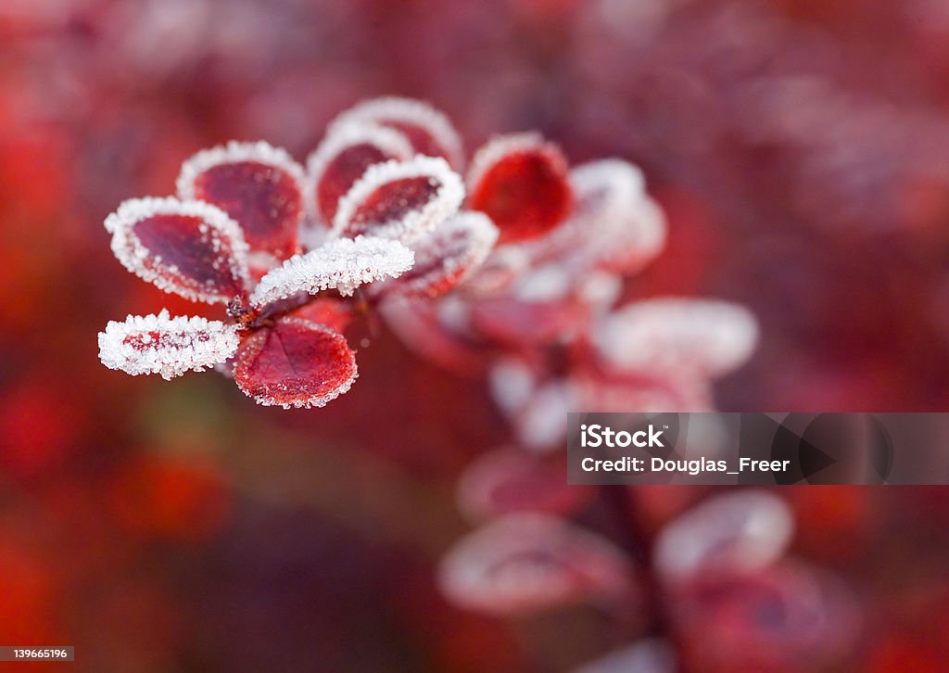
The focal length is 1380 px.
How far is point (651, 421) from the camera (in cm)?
21.7
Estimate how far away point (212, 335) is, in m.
0.14
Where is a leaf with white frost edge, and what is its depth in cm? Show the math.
Pixel: (334, 269)
Endpoints: (250, 295), (410, 249)
Apparent span = √((410 - 250)² + (295 - 249)²) = 166 px
Actual span ≈ 1.6 cm
Depth = focal length × actual span / apparent span = 1380 × 1.6 / 166 = 13.3 cm
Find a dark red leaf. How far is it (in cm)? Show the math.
Pixel: (182, 247)
Endpoints: (109, 218), (246, 276)
Apparent span = √((246 - 109)² + (276 - 218)²) = 149 px
Actual span ≈ 1.6 cm
Depth = focal length × actual span / apparent span = 1380 × 1.6 / 149 = 14.8 cm
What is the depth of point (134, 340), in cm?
13.6
